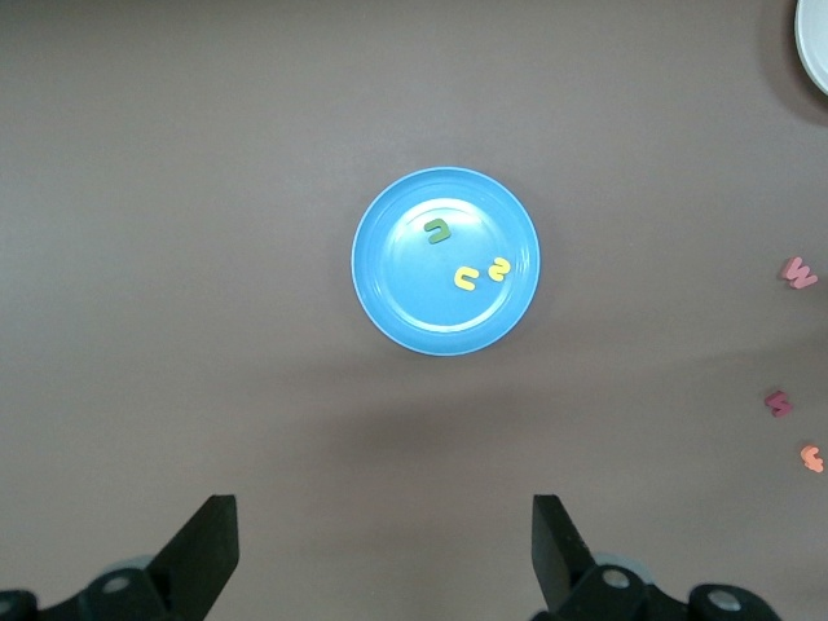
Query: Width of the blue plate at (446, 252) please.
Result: Around 0.196 meters.
